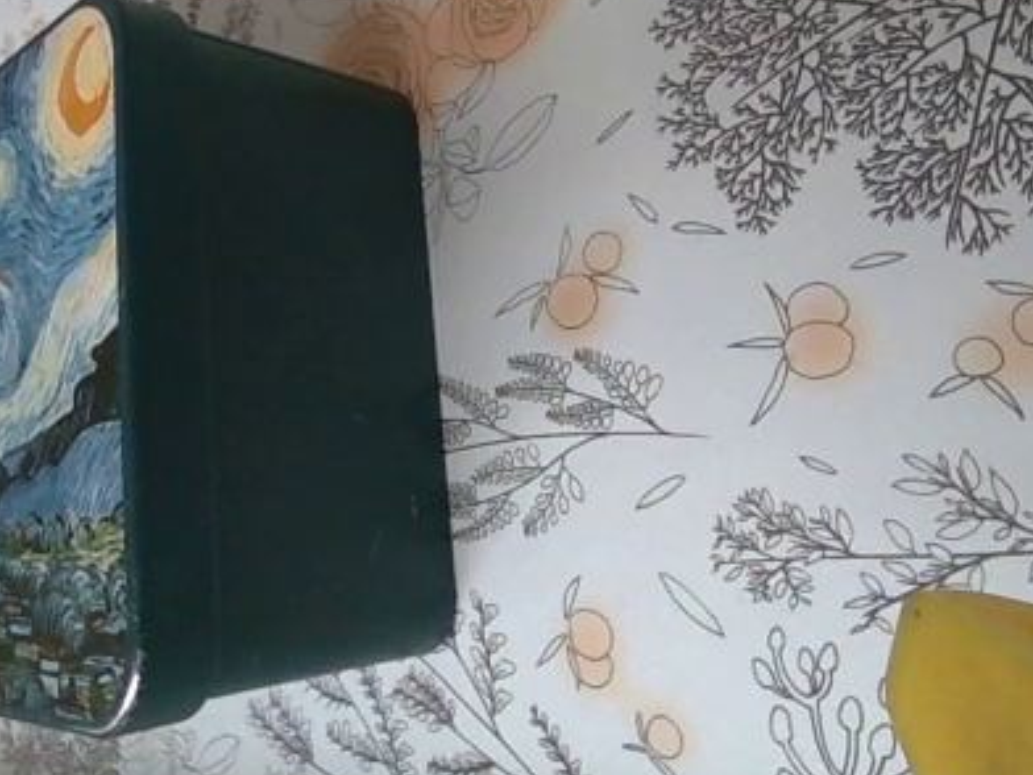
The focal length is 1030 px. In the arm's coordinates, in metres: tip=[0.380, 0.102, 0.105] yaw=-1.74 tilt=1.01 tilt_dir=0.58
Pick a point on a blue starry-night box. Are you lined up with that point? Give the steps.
Blue starry-night box: at (133, 465)
Where the gripper would land if lowered vertically: (837, 578)
Offset right in the image ≈ -0.076 m
Offset up in the image ≈ 0.018 m
Image right, in the arm's axes = (cos(yaw), sin(yaw)) = (cos(-1.74), sin(-1.74)) = (-0.168, -0.986)
Image up, in the arm's axes = (-sin(yaw), cos(yaw)) = (0.986, -0.168)
Move = offset right × image right + offset up × image up = -0.076 × (-0.168, -0.986) + 0.018 × (0.986, -0.168) = (0.031, 0.072) m
Target = tip + move = (0.380, 0.102) + (0.031, 0.072) = (0.411, 0.174) m
Length of the move = √(0.031² + 0.072²) = 0.078 m
Lined up (within 0.02 m)? 0.078 ≥ 0.02, so no
